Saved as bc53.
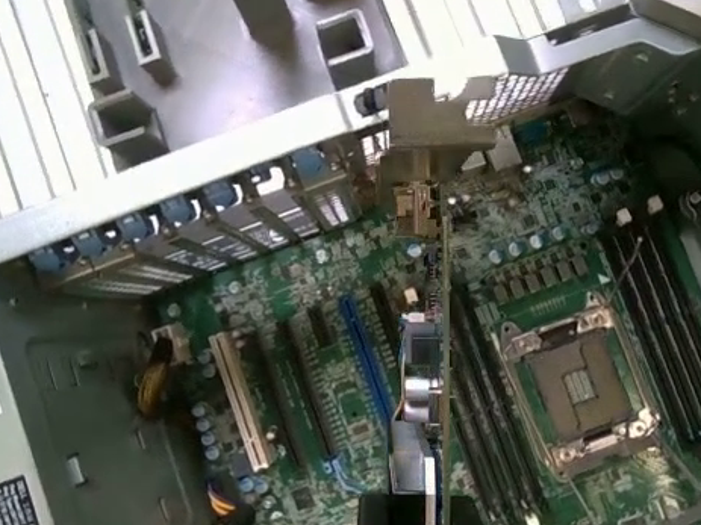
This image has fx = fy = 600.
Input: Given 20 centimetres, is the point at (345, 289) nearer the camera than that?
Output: No.
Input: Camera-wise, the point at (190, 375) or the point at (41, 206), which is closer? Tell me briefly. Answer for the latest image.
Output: The point at (41, 206), by the look of it.
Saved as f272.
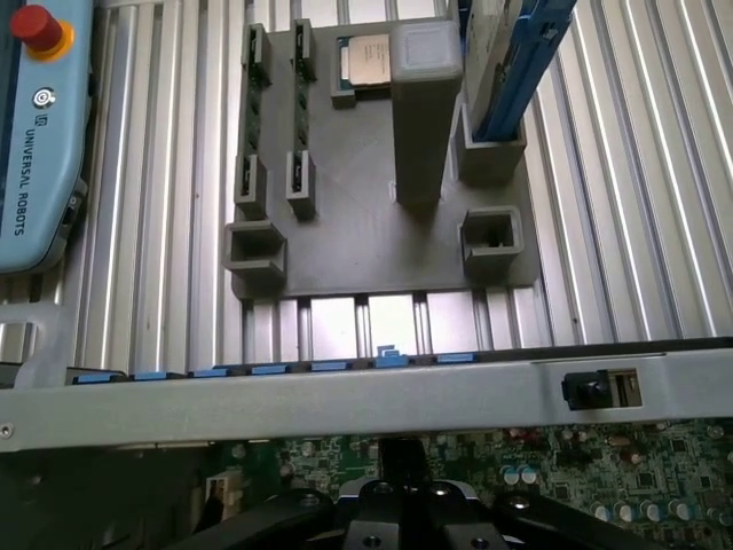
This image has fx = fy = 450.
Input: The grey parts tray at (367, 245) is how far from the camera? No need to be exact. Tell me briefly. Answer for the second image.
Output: Approximately 31 centimetres.
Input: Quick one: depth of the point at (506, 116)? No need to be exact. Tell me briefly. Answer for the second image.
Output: It's about 26 centimetres away.
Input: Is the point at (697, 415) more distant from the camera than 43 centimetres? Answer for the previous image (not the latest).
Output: No.
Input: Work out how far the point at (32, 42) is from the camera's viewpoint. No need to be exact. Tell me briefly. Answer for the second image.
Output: 32 centimetres, roughly.
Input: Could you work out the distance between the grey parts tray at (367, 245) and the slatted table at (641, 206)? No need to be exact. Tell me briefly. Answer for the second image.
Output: Roughly 19 centimetres.
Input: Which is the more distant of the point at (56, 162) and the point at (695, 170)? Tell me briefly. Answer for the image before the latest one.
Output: That would be the point at (56, 162).
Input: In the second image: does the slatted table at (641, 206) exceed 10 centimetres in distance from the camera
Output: Yes.
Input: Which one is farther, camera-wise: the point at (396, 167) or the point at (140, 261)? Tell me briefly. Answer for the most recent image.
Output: My answer is the point at (140, 261).
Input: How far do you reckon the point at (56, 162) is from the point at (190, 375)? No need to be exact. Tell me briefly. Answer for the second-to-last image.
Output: Approximately 18 centimetres.
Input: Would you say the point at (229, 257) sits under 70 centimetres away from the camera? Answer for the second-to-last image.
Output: Yes.
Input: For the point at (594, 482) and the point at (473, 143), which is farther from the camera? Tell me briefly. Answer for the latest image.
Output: The point at (473, 143) is further away.
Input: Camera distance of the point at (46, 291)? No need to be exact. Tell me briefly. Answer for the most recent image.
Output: Approximately 33 centimetres.
